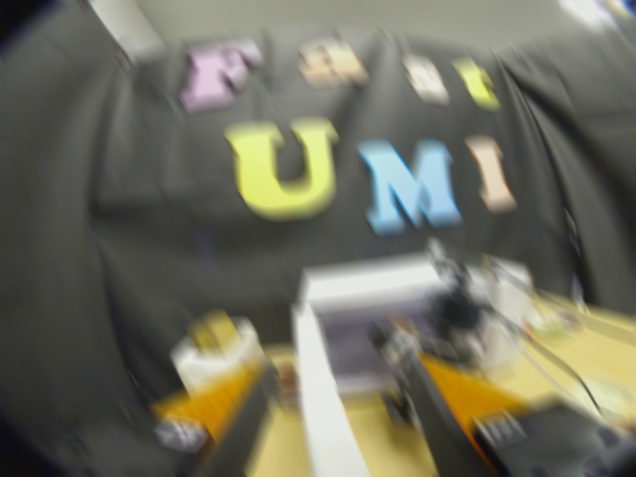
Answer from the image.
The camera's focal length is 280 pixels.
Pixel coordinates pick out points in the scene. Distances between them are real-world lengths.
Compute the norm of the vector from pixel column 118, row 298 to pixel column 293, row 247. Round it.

62 cm

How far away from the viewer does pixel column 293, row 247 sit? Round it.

83 cm

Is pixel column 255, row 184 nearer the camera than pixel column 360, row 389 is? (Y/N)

N

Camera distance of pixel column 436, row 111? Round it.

95 cm

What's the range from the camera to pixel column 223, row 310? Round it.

78 cm

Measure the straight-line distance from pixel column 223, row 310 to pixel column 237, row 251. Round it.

21 cm

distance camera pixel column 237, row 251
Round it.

80 cm

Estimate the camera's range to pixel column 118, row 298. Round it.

70 cm

